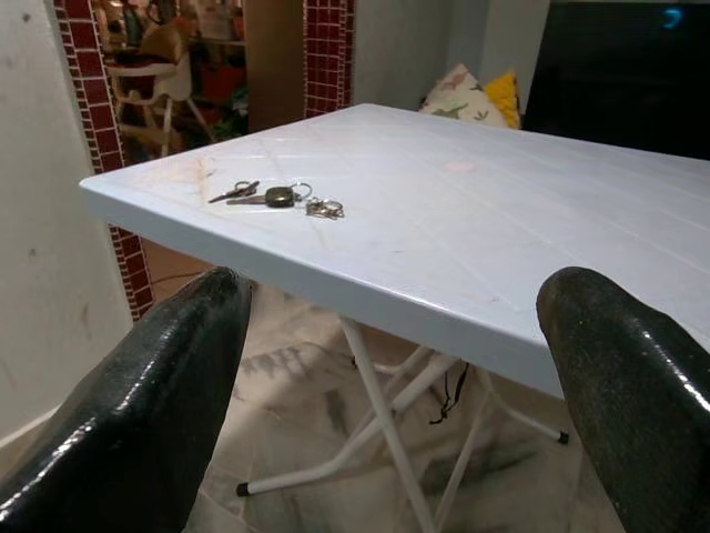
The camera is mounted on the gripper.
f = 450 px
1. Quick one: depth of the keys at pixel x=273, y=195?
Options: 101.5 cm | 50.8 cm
50.8 cm
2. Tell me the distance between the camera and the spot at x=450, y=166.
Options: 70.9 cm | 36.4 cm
70.9 cm
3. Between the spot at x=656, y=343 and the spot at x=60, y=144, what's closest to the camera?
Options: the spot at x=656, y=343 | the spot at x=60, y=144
the spot at x=656, y=343
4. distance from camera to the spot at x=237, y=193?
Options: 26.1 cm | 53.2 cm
53.2 cm
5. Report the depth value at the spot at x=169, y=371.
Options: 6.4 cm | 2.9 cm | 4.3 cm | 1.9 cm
6.4 cm
